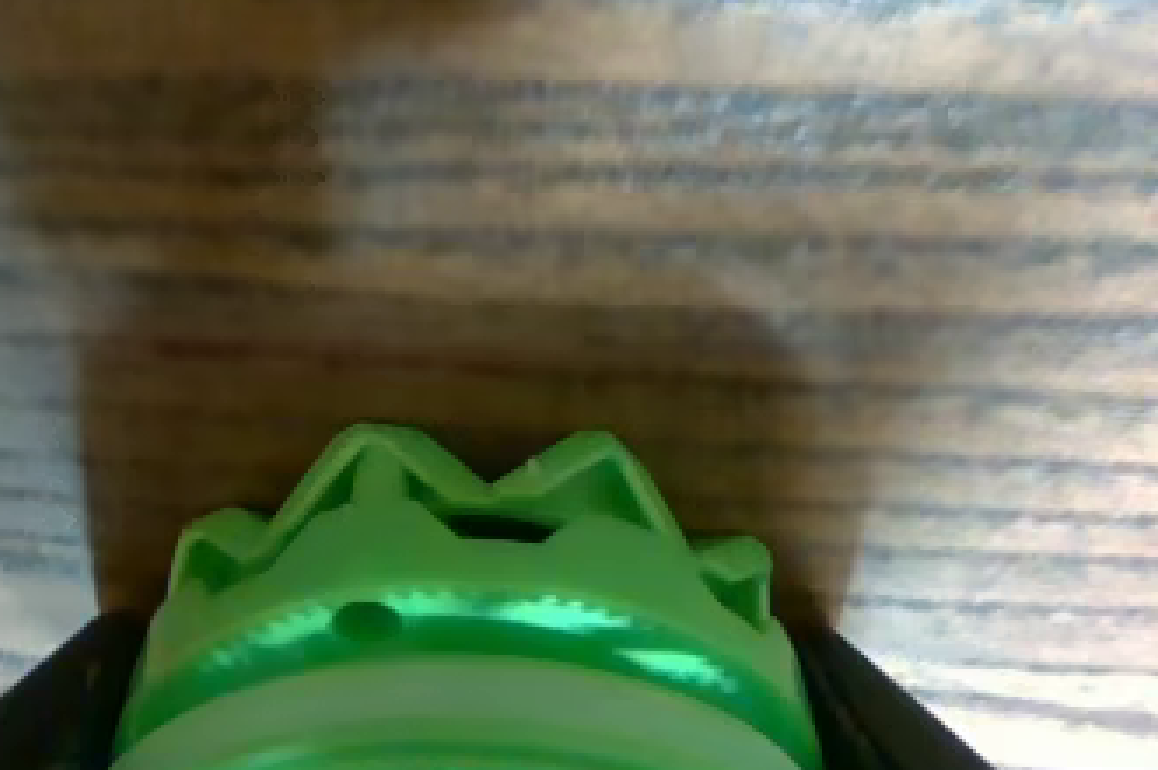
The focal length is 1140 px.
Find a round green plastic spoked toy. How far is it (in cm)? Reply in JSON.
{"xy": [467, 698], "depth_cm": 6.8}
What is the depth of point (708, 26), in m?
0.064
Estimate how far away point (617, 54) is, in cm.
6.5
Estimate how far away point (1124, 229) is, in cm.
7.1
